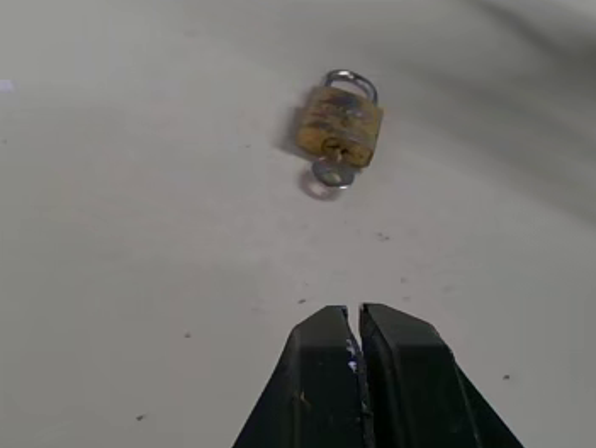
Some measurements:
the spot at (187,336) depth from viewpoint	0.13 m
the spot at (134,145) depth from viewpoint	0.17 m
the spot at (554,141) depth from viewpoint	0.22 m
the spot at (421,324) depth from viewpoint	0.08 m
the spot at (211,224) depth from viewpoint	0.16 m
